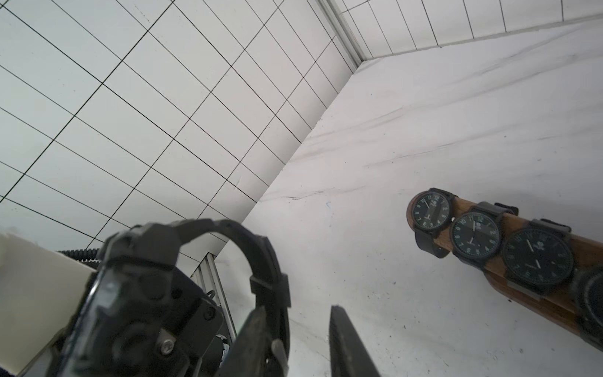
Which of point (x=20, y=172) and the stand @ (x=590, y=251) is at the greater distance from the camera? Point (x=20, y=172) is more distant.
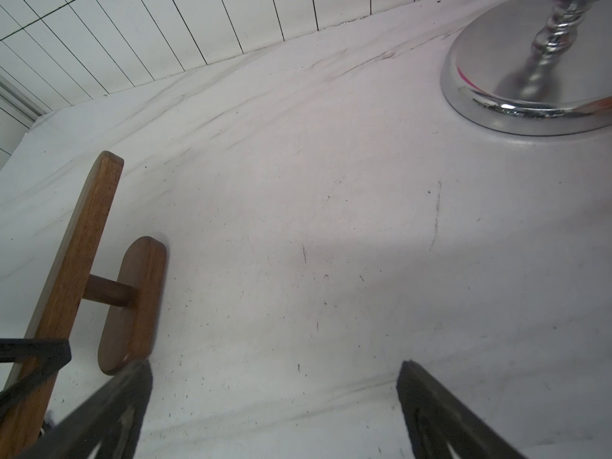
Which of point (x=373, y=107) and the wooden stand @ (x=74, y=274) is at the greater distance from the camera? Point (x=373, y=107) is more distant.
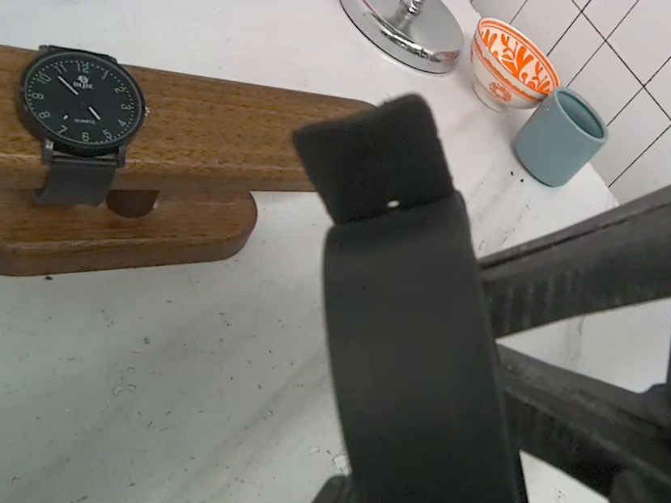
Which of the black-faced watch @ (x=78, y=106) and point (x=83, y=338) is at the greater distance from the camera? Point (x=83, y=338) is more distant.
